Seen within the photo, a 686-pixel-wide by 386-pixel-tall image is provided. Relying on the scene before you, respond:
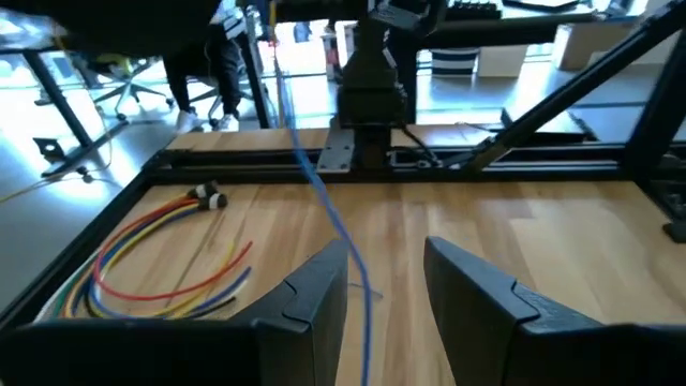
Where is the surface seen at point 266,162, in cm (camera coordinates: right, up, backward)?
(-13.7, 5.9, -59.9)

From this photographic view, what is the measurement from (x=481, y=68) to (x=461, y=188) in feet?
9.396

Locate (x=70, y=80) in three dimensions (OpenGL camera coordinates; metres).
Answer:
(-2.445, 1.024, -3.039)

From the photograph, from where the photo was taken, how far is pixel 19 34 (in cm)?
194.6

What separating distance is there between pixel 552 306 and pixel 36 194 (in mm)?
2969

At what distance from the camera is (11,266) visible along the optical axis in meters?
1.701

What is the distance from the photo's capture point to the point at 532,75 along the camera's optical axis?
2.938m

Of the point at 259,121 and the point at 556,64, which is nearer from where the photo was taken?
the point at 259,121

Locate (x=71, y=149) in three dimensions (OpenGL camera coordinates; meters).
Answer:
(-2.123, 0.362, -2.650)

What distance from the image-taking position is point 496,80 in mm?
2933

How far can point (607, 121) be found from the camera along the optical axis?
2382mm

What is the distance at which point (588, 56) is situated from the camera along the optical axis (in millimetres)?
2791

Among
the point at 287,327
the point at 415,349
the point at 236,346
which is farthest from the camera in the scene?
the point at 415,349

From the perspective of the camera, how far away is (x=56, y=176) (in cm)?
238.2

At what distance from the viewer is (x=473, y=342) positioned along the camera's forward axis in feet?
0.228

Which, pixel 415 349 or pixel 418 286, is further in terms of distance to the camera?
pixel 418 286

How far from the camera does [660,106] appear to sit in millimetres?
418

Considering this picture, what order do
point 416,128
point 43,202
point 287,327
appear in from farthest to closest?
point 43,202
point 416,128
point 287,327

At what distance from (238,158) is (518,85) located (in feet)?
9.324

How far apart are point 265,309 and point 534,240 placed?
1.409 feet

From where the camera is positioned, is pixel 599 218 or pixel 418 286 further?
pixel 599 218

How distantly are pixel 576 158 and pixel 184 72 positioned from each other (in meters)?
2.611

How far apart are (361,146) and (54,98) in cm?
286.3
